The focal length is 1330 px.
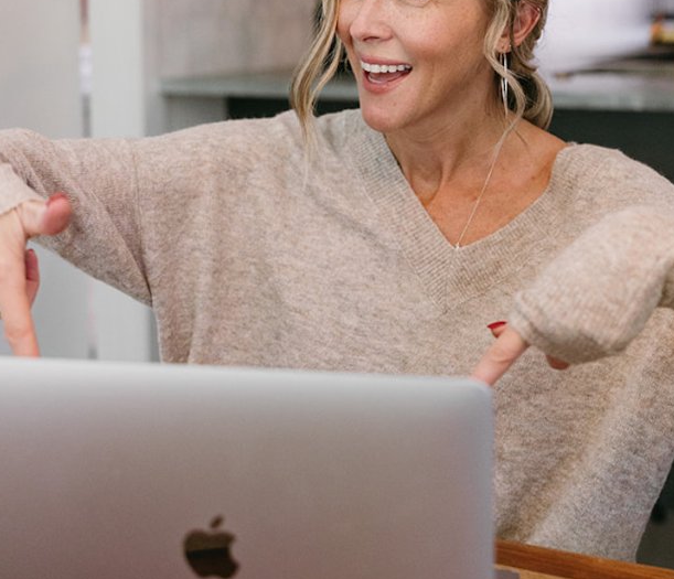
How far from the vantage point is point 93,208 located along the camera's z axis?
4.67 ft

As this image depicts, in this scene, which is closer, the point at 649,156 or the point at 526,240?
the point at 526,240

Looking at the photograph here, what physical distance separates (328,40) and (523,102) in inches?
8.8

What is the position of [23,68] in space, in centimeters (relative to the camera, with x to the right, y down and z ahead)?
(-76, -53, 321)

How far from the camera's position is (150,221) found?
148 cm

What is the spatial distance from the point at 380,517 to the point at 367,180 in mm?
759

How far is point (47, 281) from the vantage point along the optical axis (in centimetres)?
333

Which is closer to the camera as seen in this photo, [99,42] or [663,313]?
[663,313]

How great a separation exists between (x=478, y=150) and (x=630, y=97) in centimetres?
126

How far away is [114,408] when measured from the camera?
2.58 feet

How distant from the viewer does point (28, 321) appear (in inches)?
42.2

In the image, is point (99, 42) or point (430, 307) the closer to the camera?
point (430, 307)

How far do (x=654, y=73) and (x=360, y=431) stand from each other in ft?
9.01

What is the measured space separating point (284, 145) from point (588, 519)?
55 cm

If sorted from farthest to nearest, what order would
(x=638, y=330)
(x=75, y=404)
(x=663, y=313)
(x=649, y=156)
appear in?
(x=649, y=156) > (x=663, y=313) > (x=638, y=330) > (x=75, y=404)

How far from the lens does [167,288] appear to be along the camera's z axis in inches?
59.8

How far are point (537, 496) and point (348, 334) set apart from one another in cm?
26

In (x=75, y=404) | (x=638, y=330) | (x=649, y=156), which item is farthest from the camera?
(x=649, y=156)

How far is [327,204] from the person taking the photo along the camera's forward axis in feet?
4.87

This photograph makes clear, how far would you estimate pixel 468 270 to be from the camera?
1390 mm

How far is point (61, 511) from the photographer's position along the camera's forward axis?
0.81 metres

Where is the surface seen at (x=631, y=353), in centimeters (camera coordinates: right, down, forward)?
(29, 6, 132)

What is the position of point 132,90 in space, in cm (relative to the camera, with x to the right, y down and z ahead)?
(-49, -47, 318)
